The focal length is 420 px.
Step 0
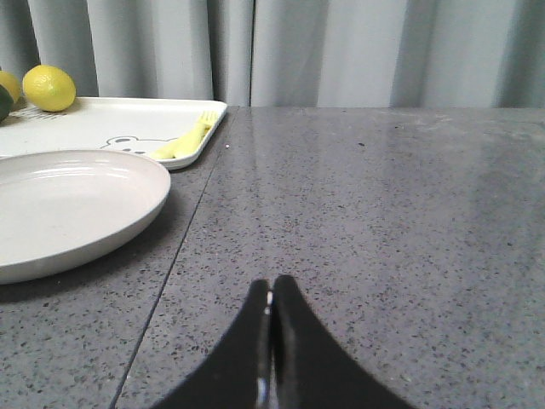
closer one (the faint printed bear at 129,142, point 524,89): The faint printed bear at 129,142
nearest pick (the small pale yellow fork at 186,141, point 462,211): Point 462,211
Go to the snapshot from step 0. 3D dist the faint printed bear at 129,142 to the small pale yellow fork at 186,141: 7.6cm
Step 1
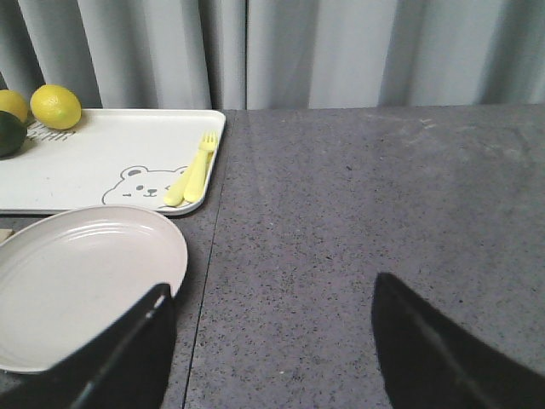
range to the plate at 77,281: 41.3cm
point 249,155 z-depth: 60.3cm
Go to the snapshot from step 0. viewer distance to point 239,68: 67.2cm
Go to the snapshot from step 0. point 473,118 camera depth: 62.3cm
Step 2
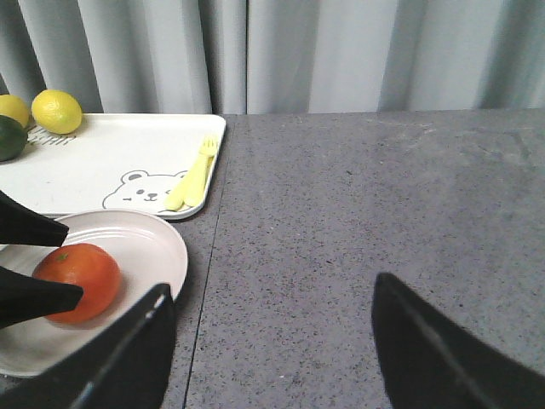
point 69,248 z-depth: 37.3cm
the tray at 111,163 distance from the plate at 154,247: 20.8cm
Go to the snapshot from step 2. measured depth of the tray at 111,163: 59.6cm
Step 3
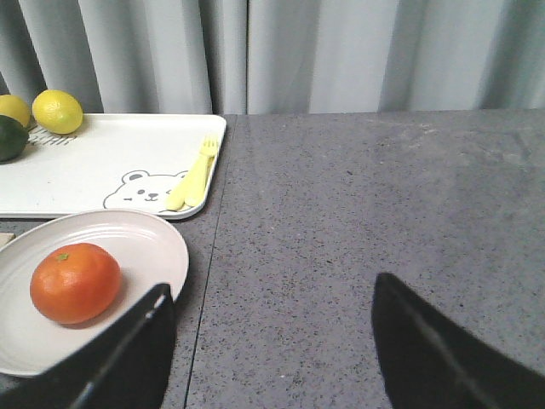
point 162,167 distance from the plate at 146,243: 15.9cm
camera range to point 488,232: 46.7cm
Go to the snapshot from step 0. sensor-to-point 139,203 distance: 34.8cm
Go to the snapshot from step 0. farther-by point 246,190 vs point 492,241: 8.0cm
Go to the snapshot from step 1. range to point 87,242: 45.5cm
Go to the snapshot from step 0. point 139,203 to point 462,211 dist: 26.9cm
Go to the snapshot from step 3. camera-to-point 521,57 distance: 69.7cm
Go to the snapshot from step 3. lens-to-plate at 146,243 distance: 45.4cm
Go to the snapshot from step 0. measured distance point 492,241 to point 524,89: 50.2cm
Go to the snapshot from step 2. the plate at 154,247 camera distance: 44.5cm
